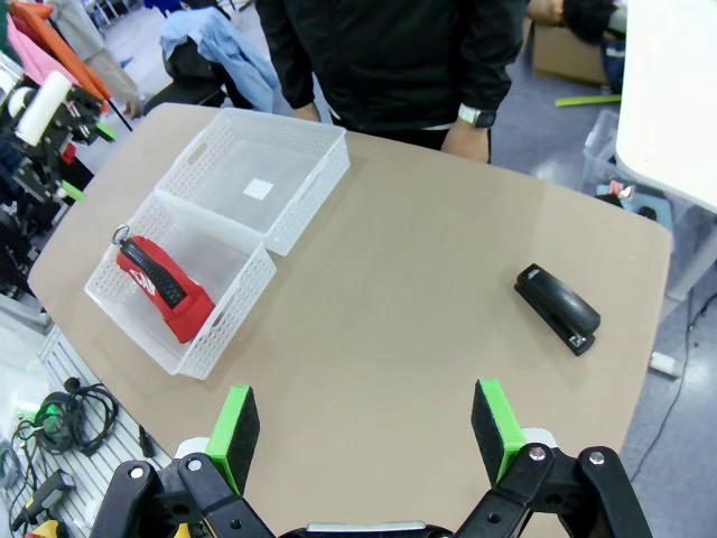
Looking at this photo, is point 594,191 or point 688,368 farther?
point 594,191

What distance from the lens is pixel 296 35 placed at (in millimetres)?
673

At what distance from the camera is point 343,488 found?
0.426m

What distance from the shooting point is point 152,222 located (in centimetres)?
66.1

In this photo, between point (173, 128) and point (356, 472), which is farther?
point (173, 128)

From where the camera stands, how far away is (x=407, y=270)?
537 millimetres

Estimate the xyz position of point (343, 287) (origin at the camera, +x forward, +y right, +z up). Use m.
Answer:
(0.549, -0.021, -0.014)

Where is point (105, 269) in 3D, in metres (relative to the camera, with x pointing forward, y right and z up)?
(0.608, -0.434, 0.013)

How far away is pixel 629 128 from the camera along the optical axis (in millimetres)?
567

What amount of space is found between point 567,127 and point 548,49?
1.561ft

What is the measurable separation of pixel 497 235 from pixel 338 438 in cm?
33.2

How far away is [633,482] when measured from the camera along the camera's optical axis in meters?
1.009

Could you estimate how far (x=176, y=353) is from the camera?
0.564 m

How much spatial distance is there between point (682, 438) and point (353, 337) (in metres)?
1.328

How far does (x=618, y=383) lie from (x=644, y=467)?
103.8 cm

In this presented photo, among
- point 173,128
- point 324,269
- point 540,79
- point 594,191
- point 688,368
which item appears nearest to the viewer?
point 324,269

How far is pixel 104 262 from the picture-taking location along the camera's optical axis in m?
0.601

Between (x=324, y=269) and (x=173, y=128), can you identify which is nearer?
(x=324, y=269)

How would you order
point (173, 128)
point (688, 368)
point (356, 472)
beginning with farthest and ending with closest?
point (688, 368)
point (173, 128)
point (356, 472)

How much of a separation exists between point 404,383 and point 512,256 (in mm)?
216

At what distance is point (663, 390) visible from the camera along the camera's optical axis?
3.641 ft

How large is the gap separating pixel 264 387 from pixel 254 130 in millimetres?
465

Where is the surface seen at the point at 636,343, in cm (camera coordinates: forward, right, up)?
(41.1, 33.9, -8.1)
